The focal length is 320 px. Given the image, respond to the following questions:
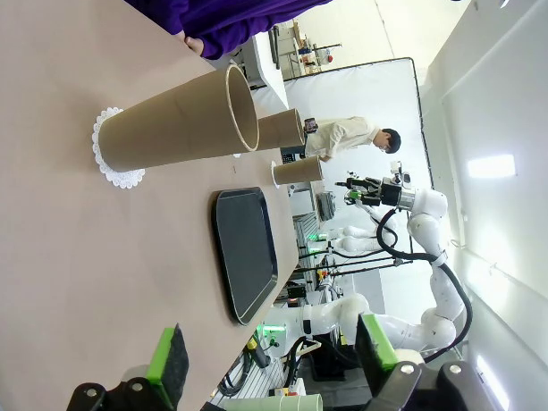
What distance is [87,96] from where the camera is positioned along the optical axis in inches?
11.43

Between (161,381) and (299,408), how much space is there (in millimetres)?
730

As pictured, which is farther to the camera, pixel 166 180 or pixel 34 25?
pixel 166 180

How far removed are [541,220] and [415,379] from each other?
264.4 centimetres

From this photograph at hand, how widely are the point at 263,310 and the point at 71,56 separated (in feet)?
2.164

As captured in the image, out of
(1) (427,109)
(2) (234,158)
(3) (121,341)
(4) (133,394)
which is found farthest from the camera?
(1) (427,109)

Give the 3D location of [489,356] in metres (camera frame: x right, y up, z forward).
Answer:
(2.419, -1.671, 2.782)

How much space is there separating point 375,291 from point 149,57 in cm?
249.9

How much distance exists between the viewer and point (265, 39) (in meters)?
1.483

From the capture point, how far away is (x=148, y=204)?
0.384m

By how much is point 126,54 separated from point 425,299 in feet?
13.018

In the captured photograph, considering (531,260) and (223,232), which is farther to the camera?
(531,260)

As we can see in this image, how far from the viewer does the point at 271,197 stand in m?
1.015

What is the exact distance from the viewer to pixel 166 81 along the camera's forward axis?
46.5 cm

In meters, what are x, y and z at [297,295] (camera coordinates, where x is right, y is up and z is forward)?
(0.200, -0.771, 2.708)

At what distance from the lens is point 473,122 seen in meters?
2.892

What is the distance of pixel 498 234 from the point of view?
103.48 inches

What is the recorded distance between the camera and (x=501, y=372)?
8.075ft

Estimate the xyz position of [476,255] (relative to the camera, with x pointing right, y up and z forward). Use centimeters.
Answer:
(234.7, -56.4, 323.4)

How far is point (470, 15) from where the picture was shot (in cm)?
228.3

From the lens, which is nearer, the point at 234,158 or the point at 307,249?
the point at 234,158

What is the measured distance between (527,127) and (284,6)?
7.306 ft

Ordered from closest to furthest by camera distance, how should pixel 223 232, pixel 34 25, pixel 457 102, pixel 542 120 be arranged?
1. pixel 34 25
2. pixel 223 232
3. pixel 542 120
4. pixel 457 102
